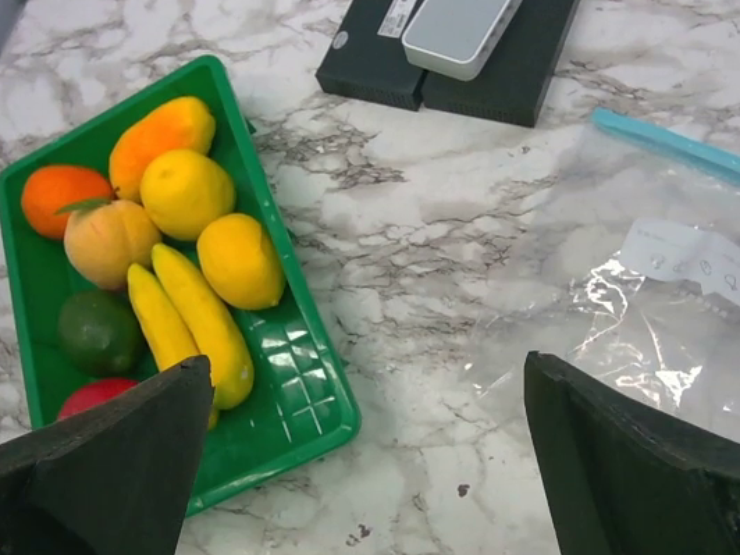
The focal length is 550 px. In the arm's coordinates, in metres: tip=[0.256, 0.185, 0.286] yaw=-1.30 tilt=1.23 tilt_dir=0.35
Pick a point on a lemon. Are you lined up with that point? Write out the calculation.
Lemon: pixel (187, 189)
Spot straight below the gripper: (476, 447)
Error right in the picture ≈ -0.210 m
Error up in the picture ≈ 0.203 m
Picture right, in the arm's axes = (cos(yaw), sin(yaw)) = (cos(-1.30), sin(-1.30)) = (0.267, -0.964)
Picture up, in the arm's axes = (-sin(yaw), cos(yaw)) = (0.964, 0.267)
Move = error right × picture right + error up × picture up = -0.210 × (0.267, -0.964) + 0.203 × (0.964, 0.267) = (0.140, 0.257) m
Goal = tip + move = (0.256, 0.185) + (0.140, 0.257) = (0.396, 0.442) m
Distance to move = √(0.140² + 0.257²) = 0.293 m
Lined up (within 0.02 m)? 0.293 ≥ 0.02, so no
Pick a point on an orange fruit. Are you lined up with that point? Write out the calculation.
Orange fruit: pixel (57, 185)
Spot straight below the gripper: (476, 447)
Error right in the picture ≈ -0.341 m
Error up in the picture ≈ 0.227 m
Picture right, in the arm's axes = (cos(yaw), sin(yaw)) = (cos(-1.30), sin(-1.30)) = (0.267, -0.964)
Picture up, in the arm's axes = (-sin(yaw), cos(yaw)) = (0.964, 0.267)
Move = error right × picture right + error up × picture up = -0.341 × (0.267, -0.964) + 0.227 × (0.964, 0.267) = (0.128, 0.389) m
Goal = tip + move = (0.256, 0.185) + (0.128, 0.389) = (0.384, 0.574) m
Distance to move = √(0.128² + 0.389²) = 0.410 m
Lined up (within 0.02 m)? 0.410 ≥ 0.02, so no
